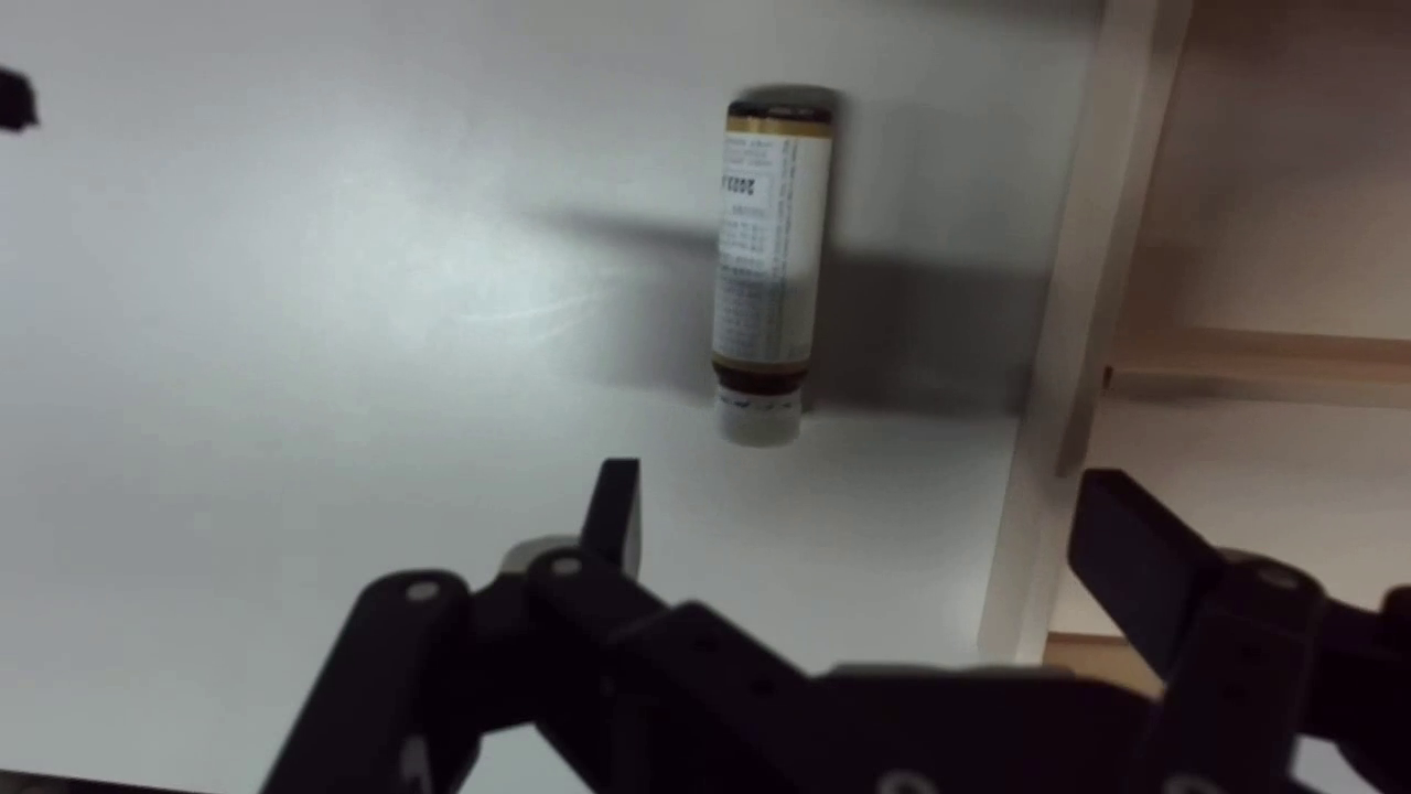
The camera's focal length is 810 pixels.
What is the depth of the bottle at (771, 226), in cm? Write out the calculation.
Actual span ≈ 7.8 cm
Edges: (755, 444), (781, 102)
Span in pixels = √((781 − 755)² + (444 − 102)²) = 343 px
Distance = focal length × actual span ÷ span in pixels = 810 × 7.8 ÷ 343 = 18.4 cm
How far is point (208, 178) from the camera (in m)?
0.197
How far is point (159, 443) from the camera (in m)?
0.221
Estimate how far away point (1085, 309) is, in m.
0.185
